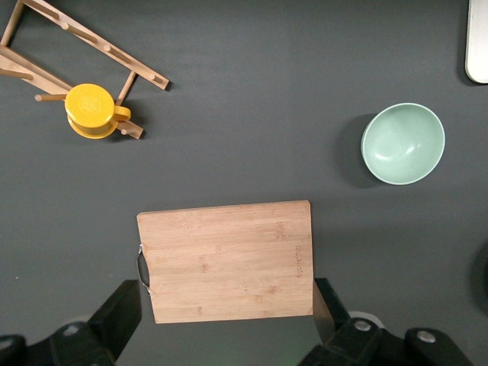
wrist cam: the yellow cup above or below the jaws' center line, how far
The vertical component of the yellow cup's offset from the gripper axis, in the wrist image, is 14.5 cm up.
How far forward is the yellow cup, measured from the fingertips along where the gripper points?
The axial distance from the jaws to the yellow cup is 28.9 cm.
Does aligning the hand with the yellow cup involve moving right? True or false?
false
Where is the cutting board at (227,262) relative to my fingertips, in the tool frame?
The hand-frame displacement from the fingertips to the cutting board at (227,262) is 2.7 cm left, 12.4 cm down and 40.6 cm forward.
